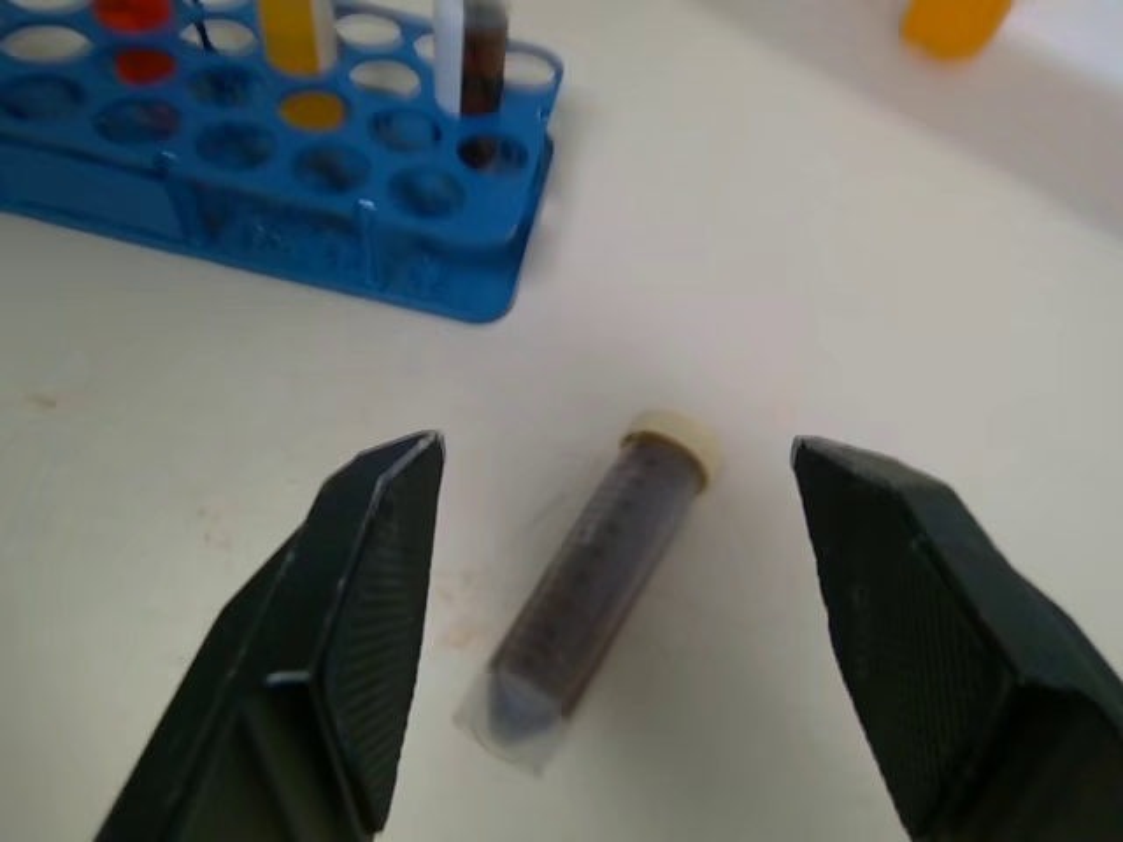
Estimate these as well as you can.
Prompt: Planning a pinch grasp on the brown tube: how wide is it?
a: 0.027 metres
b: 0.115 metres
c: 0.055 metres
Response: a

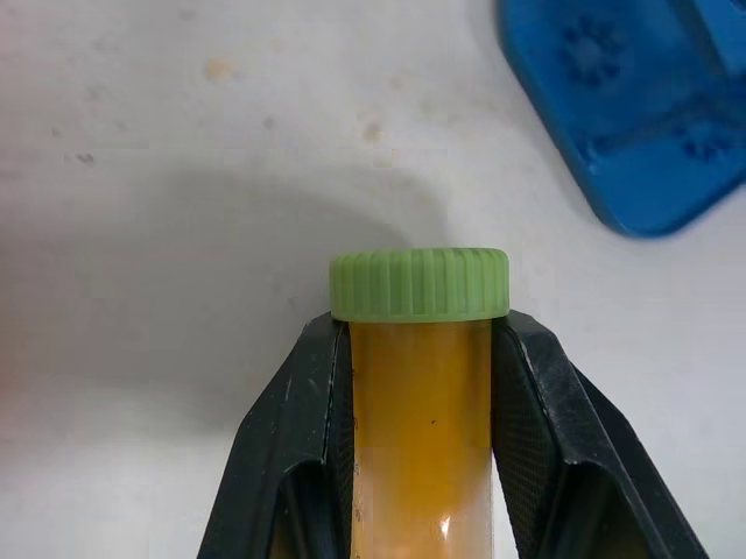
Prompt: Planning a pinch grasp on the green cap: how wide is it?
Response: 0.013 metres

